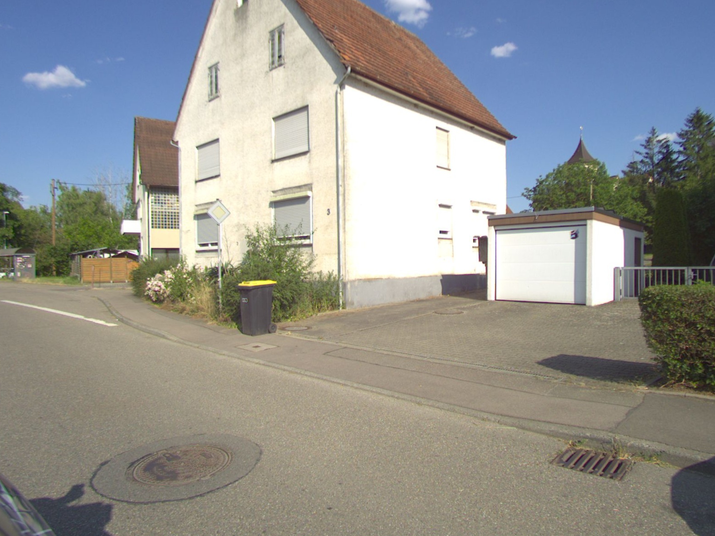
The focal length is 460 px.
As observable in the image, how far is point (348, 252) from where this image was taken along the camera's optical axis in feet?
42.1

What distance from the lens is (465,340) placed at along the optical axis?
8.38 metres

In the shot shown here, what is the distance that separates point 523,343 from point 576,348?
2.86 feet

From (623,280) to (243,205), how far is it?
12334 millimetres

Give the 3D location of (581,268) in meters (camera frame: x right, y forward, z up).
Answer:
(5.93, 11.95, 0.00)

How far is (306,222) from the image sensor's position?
13.9 metres

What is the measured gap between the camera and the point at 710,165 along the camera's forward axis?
6345 cm

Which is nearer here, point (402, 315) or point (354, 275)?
point (402, 315)

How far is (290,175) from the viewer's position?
14.4m

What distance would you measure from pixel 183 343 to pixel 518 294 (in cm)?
909

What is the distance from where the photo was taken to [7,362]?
784 centimetres

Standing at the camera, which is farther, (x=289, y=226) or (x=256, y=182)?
(x=256, y=182)

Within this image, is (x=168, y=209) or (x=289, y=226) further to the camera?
(x=168, y=209)

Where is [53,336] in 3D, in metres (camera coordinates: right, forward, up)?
(-7.18, 10.94, -1.57)

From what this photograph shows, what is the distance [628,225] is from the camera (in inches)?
562

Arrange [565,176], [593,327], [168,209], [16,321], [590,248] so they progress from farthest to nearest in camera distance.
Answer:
[565,176]
[168,209]
[16,321]
[590,248]
[593,327]

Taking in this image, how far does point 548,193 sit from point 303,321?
210 feet

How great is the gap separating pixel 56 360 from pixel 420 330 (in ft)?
21.8

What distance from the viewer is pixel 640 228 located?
50.8ft

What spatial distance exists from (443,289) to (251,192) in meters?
7.56

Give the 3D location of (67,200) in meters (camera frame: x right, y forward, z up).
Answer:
(-43.62, 69.59, 9.81)

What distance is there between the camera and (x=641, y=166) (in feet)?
237

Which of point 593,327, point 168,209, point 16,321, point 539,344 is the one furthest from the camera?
point 168,209
